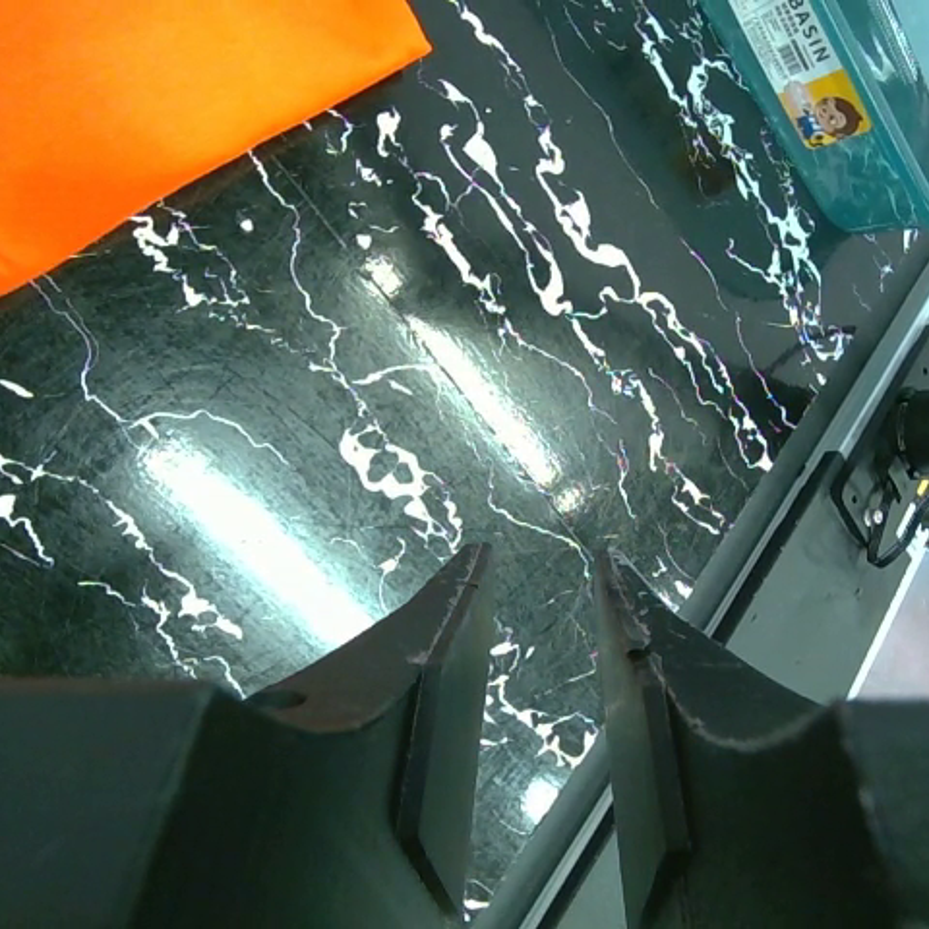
Say how far the tool tip is from the orange cloth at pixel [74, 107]. Report lengths in millimetres. Roughly is fine. Spell it out.
Answer: Two hundred twenty-six millimetres
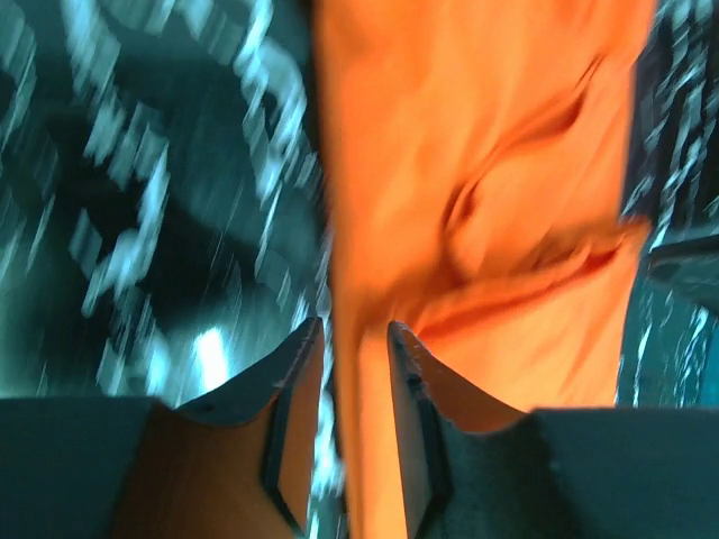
Say how far the tool tip is from the orange cloth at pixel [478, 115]. Report lengths in millimetres. Roughly is fine. Spell it out.
Answer: One hundred fourteen millimetres
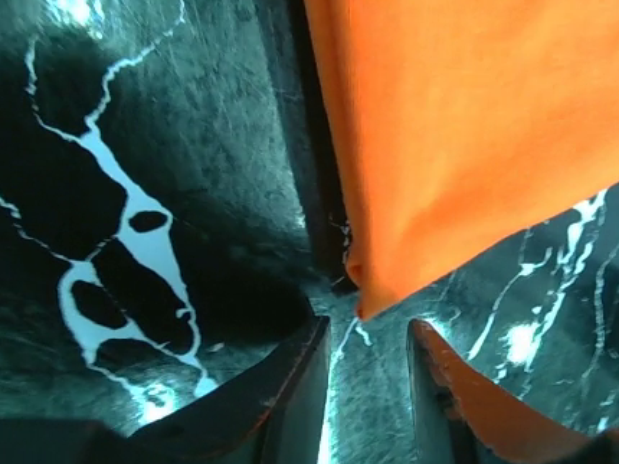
Say how far the tool tip is from the orange cloth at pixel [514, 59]. Report lengths in millimetres. Roughly is fine. Spell it out.
Answer: Eighty millimetres
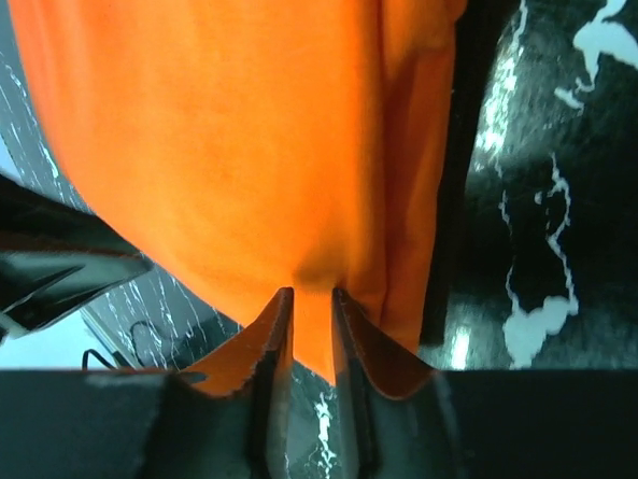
Say how far the tool tip is from the orange cloth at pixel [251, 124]. Report lengths in millimetres. Roughly is fine. Spell it out.
Answer: Sixty-two millimetres
